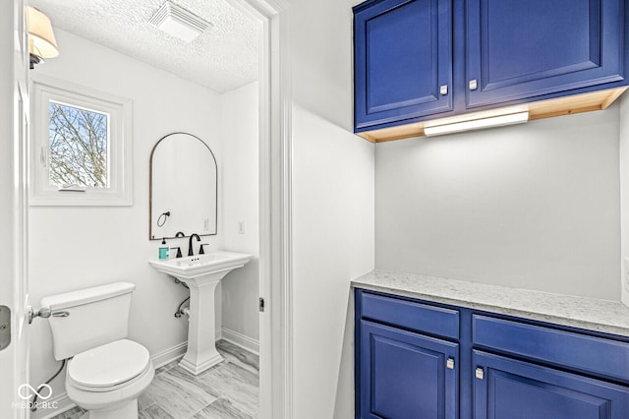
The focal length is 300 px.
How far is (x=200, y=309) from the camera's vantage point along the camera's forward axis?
252 centimetres

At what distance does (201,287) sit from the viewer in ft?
8.22

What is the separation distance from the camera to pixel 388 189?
2.02 metres

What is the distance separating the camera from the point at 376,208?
207cm

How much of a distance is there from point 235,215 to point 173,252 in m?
0.64

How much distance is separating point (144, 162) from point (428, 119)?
216 centimetres

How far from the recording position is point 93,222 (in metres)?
2.14

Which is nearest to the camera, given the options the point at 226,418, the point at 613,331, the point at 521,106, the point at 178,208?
the point at 613,331

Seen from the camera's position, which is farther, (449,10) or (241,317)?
(241,317)

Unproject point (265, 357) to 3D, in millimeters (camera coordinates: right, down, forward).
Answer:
(-213, 646, 1321)

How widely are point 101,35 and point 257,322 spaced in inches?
98.4

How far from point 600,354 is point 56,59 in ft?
10.7

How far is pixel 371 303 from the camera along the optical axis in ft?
5.49

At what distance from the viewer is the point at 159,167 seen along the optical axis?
2.55m

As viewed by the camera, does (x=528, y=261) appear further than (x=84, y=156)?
No

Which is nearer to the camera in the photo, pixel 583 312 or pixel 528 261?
pixel 583 312

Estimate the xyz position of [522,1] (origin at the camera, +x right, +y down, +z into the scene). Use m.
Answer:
(0.93, -0.93, 1.36)

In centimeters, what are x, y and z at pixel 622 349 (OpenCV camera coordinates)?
(113, 51, 110)

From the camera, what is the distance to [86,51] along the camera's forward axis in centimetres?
212

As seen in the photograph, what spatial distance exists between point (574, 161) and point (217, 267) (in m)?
2.39

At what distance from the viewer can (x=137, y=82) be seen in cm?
241

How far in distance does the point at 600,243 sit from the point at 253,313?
2.49m

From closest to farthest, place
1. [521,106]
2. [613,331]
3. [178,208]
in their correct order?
[613,331] → [521,106] → [178,208]
